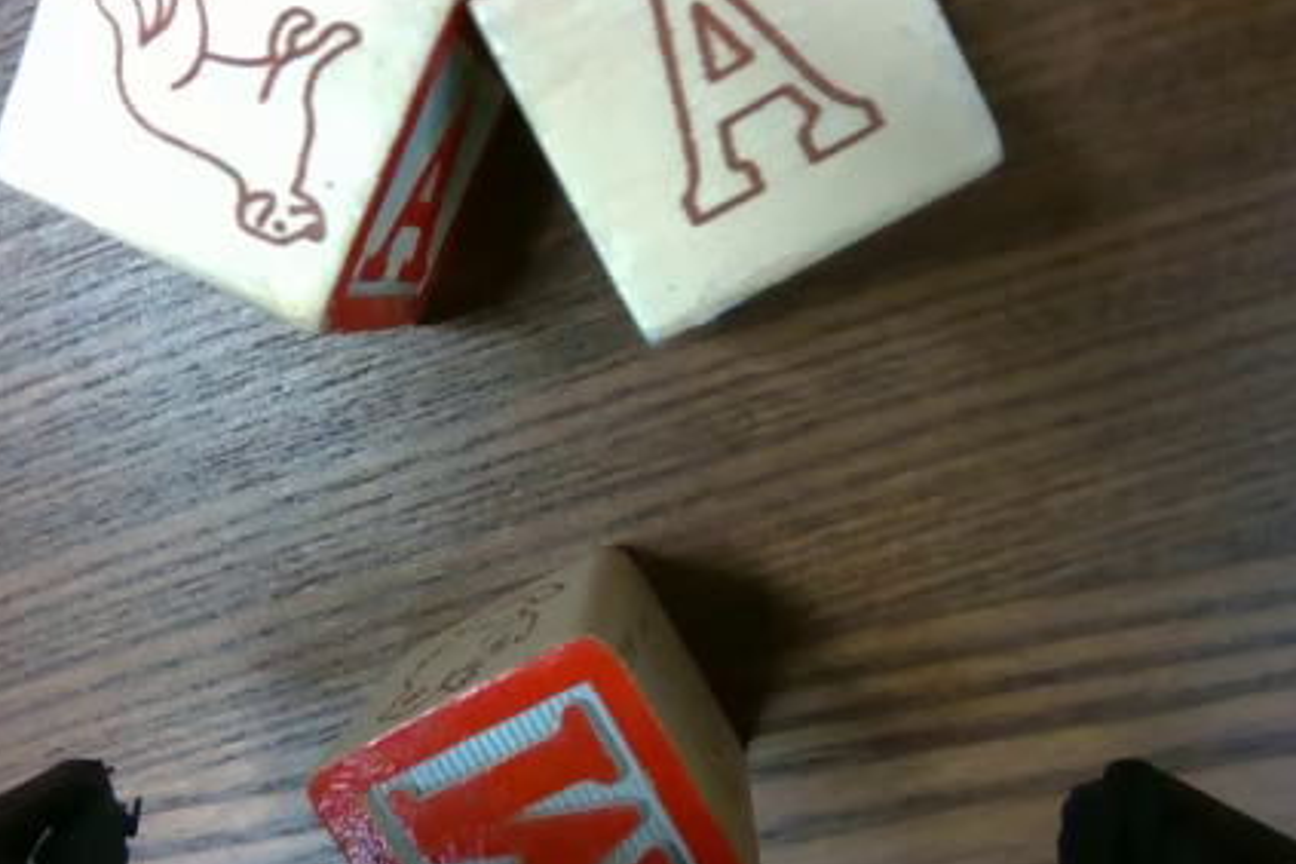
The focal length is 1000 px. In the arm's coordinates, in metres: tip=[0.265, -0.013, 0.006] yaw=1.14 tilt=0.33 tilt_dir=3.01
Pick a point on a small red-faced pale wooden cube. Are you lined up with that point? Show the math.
Small red-faced pale wooden cube: pixel (534, 776)
Spot straight below the gripper: (604, 814)
Gap right in the image ≈ -0.005 m
Gap up in the image ≈ 0.010 m
Image right, in the arm's axes = (cos(yaw), sin(yaw)) = (cos(1.14), sin(1.14)) = (0.418, 0.909)
Image up, in the arm's axes = (-sin(yaw), cos(yaw)) = (-0.909, 0.418)
Move = gap right · image right + gap up · image up = -0.005 · (0.418, 0.909) + 0.010 · (-0.909, 0.418) = (-0.011, 0.000) m
Target = tip + move = (0.265, -0.013) + (-0.011, 0.000) = (0.254, -0.013) m
Length of the move = √((-0.011)² + 0.000²) = 0.011 m
Lined up (within 0.02 m)? 0.011 < 0.02, so yes
